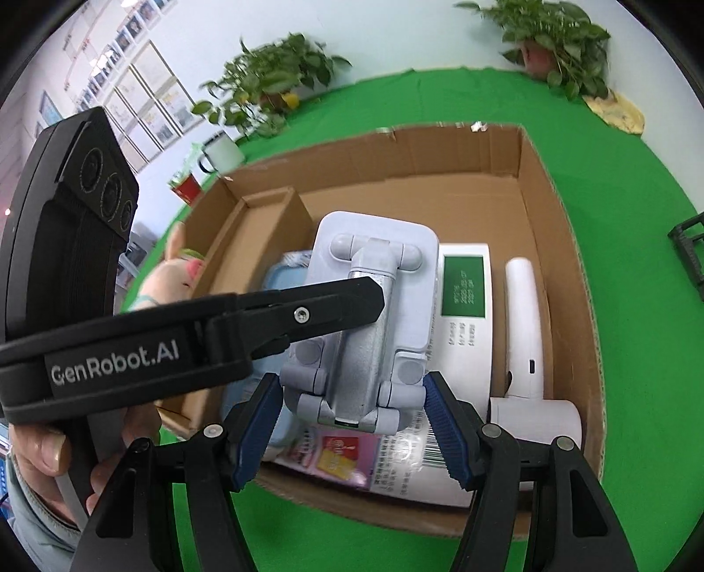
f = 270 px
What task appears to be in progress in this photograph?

A hand-held gripper appears to be picking up or placing a pale folding stand at a container of assorted items.

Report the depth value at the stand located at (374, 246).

The stand located at (374, 246) has a depth from the camera of 128 mm.

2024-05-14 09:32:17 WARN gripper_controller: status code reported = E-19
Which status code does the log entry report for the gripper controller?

The log entry reports the status code E-19.

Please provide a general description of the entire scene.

A person holds a black gripper device that grasps a pale grey folding stand above an open cardboard box containing several packages and a white cylindrical-handled object. The box rests on a green surface, with leafy potted plants, a mug and a plush toy nearby. Framed or posted sheets hang on the white wall in the background.

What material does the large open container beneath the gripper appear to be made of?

It appears to be made of brown corrugated cardboard.

